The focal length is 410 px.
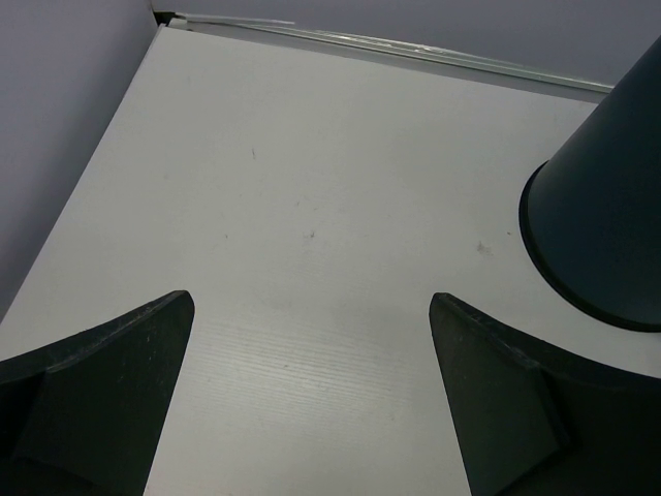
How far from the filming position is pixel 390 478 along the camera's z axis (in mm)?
355

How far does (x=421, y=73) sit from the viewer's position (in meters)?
0.561

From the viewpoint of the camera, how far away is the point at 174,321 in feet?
0.433

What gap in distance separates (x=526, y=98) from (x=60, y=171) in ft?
2.031

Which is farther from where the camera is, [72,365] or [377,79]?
[377,79]

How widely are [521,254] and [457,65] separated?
0.300 meters

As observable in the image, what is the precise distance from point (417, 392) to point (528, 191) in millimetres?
275

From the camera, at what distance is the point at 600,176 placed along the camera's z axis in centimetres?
35.0

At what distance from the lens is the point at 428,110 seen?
21.05 inches

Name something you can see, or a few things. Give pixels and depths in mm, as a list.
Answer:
- metal strip (413, 47): 580 mm

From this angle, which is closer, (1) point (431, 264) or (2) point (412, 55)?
(1) point (431, 264)

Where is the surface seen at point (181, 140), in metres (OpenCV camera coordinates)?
(-0.182, -0.143, 0.504)

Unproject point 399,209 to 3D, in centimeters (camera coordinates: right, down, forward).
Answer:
(8.5, -5.2, 47.0)

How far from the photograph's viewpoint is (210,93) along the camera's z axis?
0.538 m

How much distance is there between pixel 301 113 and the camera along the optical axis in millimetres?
527

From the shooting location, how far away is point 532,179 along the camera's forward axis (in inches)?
19.28

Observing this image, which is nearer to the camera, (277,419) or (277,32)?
(277,419)

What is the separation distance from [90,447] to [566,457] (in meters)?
0.094
